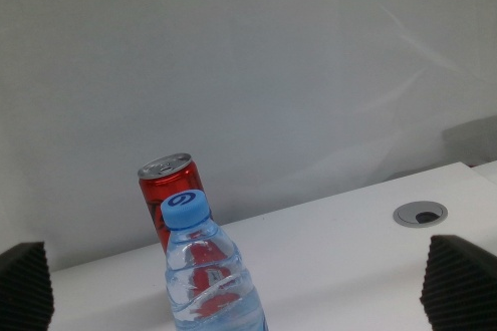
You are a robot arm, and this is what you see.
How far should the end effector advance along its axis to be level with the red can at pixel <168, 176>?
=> Estimated 28.1 cm.
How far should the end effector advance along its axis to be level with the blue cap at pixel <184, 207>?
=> Estimated 16.3 cm.
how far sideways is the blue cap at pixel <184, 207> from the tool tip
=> I'd say 3.0 cm left.
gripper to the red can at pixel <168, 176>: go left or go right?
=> Left!
